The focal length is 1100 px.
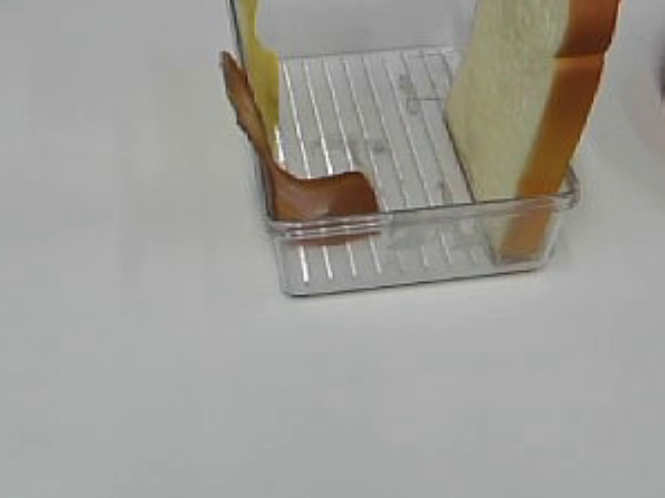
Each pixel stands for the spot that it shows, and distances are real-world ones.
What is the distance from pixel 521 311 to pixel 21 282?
0.717 ft

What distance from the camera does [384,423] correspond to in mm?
434

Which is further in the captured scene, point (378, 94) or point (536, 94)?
point (378, 94)

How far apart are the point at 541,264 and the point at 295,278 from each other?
110 mm

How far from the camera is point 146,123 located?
1.838 feet

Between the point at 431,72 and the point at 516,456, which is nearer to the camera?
the point at 516,456

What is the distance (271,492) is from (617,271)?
0.191m

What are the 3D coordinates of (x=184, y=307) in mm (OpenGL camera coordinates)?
(-64, -25, -475)

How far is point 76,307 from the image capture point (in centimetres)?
47.4

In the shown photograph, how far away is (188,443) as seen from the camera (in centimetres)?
42.6

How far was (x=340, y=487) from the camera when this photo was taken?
413mm

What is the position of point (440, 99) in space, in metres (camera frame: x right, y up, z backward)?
(0.057, 0.078, -0.580)

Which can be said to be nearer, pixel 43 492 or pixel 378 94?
pixel 43 492

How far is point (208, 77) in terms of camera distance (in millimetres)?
589

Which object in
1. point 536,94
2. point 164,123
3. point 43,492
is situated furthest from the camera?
point 164,123

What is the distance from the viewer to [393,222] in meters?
0.458

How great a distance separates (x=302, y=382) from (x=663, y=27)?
32.4 cm

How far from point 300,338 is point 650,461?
150 millimetres

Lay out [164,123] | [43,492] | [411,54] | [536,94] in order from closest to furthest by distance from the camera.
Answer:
1. [43,492]
2. [536,94]
3. [164,123]
4. [411,54]

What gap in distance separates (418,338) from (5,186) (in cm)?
21.2

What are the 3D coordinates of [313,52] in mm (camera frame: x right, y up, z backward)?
(-10, 107, -606)

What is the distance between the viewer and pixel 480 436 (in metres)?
0.430

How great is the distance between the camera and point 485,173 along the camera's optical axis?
508 millimetres
